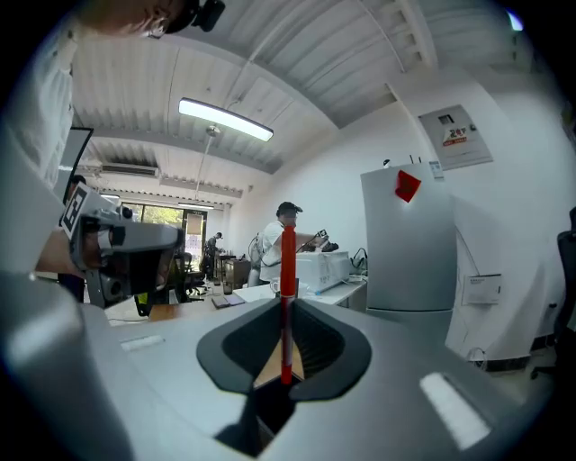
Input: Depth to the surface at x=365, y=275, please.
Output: 1.15 metres
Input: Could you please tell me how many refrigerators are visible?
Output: One refrigerator
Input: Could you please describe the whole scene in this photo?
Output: This is a wide-angle view of a bright indoor workspace with white walls and a white ceiling. A gripper in the foreground has a slim red object upright between its dark jaws, and a grey refrigerator stands against the wall on the right. People, a table with equipment and a sunlit window or doorway can be seen further back.
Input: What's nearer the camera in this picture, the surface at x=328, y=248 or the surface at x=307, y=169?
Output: The surface at x=328, y=248
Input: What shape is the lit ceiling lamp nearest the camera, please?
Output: It is a long, narrow bar.
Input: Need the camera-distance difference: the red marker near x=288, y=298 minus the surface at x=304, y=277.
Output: -0.75 metres
